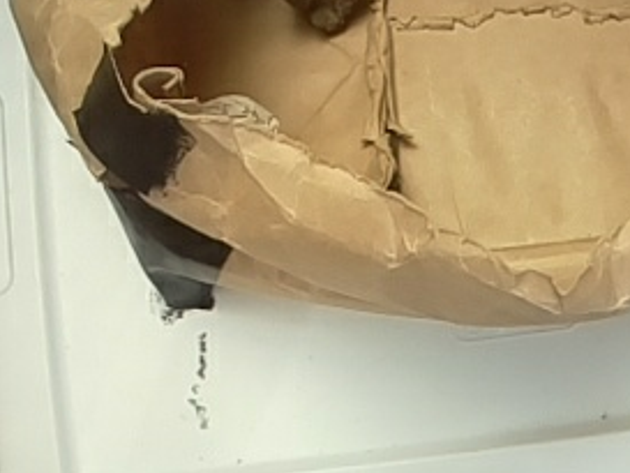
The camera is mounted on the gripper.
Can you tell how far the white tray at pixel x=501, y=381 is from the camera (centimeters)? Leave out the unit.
27.2
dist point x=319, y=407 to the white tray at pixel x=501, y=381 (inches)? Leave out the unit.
2.7
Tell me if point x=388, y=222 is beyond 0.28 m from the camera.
No
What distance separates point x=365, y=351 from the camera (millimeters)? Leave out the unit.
284
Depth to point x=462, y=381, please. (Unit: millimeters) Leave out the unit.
275
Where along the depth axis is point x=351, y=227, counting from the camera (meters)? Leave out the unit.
0.180
